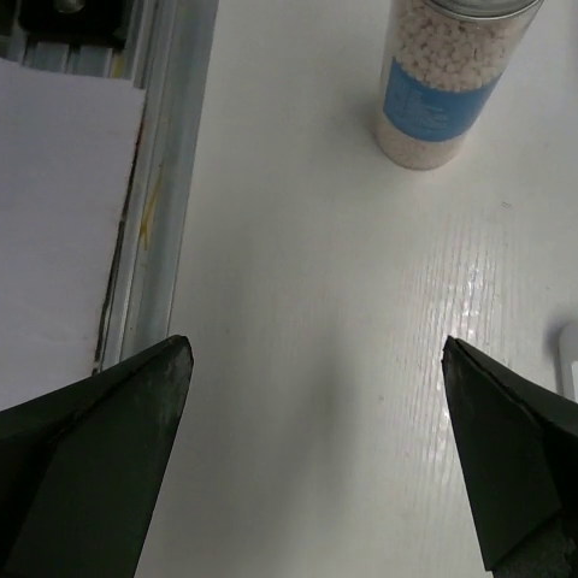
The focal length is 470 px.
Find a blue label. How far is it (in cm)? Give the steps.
Pixel: (430, 114)
Edge pixels: (385, 96), (479, 112)
Apparent size = sqrt((479 - 385)^2 + (112 - 96)^2) = 95 px
Actual size ≈ 4.8 cm
Depth = focal length * actual size / apparent size = 470 * 4.8 / 95 = 23.7 cm
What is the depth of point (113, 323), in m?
0.29
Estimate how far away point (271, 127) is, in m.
0.31
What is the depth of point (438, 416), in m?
0.28
